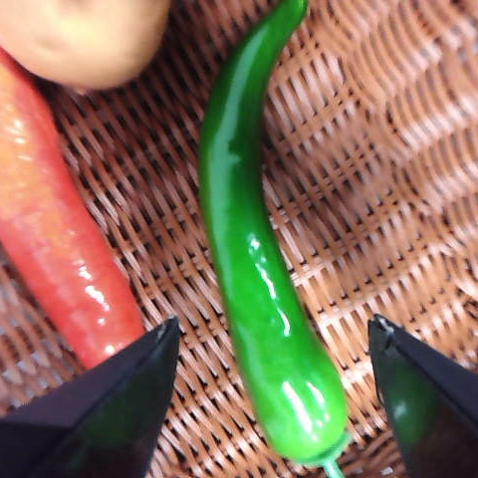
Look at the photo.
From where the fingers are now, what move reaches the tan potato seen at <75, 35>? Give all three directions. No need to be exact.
It needs 2 inches to the left, 3 inches up and 1 inch forward.
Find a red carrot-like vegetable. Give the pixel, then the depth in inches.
<34, 209>, 6 inches
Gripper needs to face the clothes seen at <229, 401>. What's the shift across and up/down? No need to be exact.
I can't find the clothes in this picture.
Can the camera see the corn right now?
No.
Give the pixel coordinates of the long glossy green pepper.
<253, 268>
